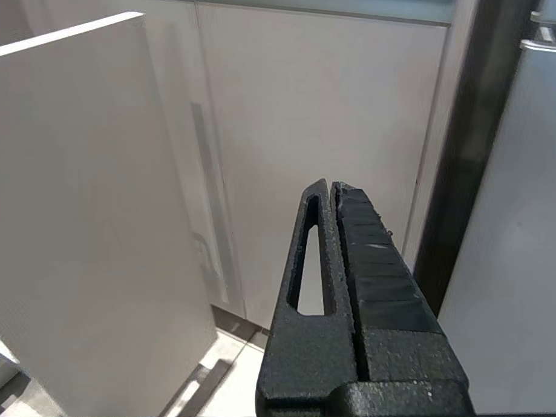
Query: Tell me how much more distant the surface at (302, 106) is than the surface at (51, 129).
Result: 4.1 inches
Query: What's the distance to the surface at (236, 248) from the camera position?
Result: 29.8 inches
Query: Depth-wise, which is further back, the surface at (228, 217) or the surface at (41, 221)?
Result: the surface at (228, 217)
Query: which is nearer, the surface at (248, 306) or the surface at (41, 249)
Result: the surface at (41, 249)
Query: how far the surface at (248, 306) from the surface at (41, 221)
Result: 20.5 inches
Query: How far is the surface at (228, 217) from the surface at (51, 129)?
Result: 14.0 inches
